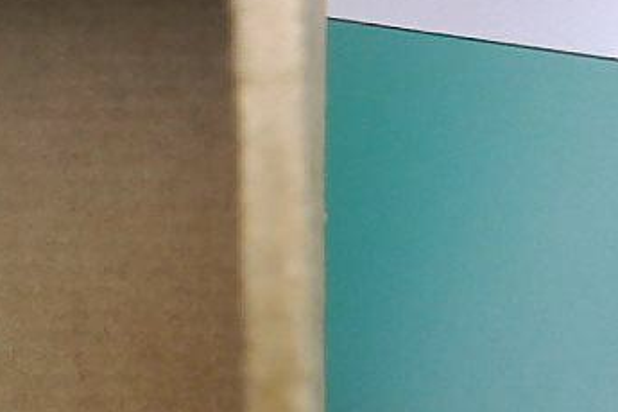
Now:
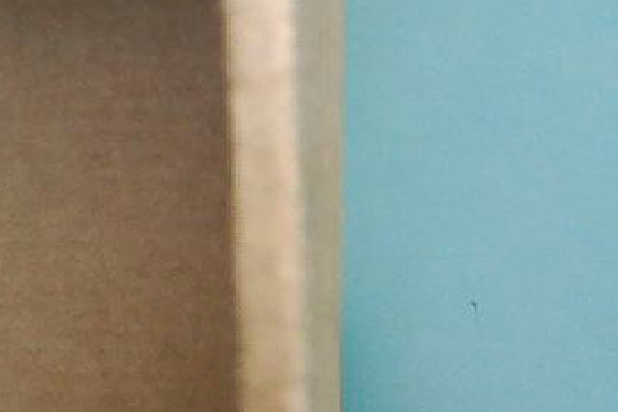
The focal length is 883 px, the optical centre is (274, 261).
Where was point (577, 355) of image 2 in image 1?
out of view
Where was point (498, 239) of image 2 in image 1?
[611, 367]
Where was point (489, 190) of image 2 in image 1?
[606, 328]
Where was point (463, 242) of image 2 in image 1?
[580, 367]
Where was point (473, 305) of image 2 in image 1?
out of view
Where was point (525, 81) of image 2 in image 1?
out of view
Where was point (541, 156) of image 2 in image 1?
out of view
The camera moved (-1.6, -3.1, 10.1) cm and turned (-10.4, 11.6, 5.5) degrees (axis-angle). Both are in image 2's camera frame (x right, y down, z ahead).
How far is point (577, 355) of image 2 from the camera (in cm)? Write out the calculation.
Match in image 1: out of view, so can't triangulate
Estimated depth ≈ 32.5 cm
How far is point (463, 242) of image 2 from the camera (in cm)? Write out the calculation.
Match in image 1: (580, 367)
Lens distortion: small
Without the rotation = (580, 367) rotated by (10.4, -11.6, -5.5) degrees = (390, 185)
Parallax in x = 390 − 463 = -73 px
Pixels from centre = 390 − 274 = 116 px
Depth = (focal length × move right − pixels from centre × move ahead) / parallax = (883 × (-1.6) − 116 × 10.1) / (-73) = (-1412.8 − 1171.6) / (-73) = -2584.4 / (-73) = 35.4 cm
